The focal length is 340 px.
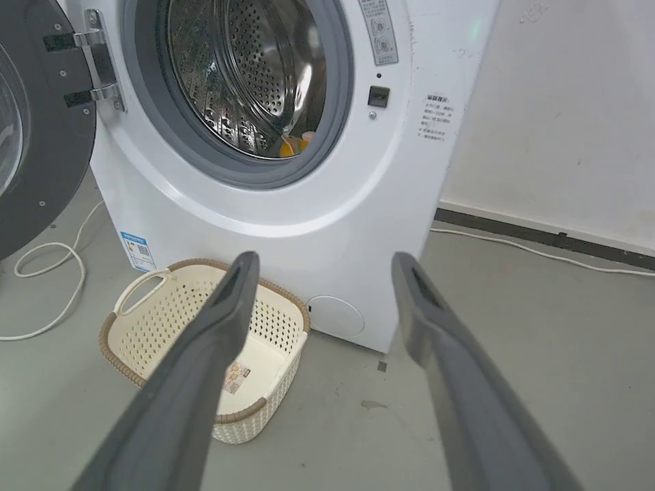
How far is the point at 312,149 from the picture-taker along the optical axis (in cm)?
44.9

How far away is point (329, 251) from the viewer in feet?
1.732

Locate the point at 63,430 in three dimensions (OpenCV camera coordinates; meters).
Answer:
(-0.434, 0.305, 0.516)

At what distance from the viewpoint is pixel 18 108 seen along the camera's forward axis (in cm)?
36.1

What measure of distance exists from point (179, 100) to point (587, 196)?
0.975 metres

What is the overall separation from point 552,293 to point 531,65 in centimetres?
54.1

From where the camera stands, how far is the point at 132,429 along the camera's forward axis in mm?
56

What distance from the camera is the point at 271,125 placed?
34.06 inches

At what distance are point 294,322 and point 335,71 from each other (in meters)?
0.405

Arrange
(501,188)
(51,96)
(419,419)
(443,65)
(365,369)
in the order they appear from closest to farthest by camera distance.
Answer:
(443,65)
(51,96)
(419,419)
(365,369)
(501,188)

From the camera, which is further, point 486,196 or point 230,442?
point 486,196

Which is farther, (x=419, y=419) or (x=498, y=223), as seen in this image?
(x=498, y=223)

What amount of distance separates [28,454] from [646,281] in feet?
4.592

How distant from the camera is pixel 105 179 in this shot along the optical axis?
607mm

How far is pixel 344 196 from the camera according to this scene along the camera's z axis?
0.477 meters

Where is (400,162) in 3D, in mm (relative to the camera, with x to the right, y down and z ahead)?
(87, -100, 403)

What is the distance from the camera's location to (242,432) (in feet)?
1.549

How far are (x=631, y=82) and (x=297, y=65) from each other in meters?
0.730

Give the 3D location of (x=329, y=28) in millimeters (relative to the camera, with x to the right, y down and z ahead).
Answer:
(2, -236, 357)

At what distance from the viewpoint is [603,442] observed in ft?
1.859

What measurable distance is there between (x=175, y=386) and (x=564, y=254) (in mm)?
1117

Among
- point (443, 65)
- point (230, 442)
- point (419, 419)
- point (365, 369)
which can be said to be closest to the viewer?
point (443, 65)

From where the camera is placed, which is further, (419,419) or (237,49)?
(237,49)
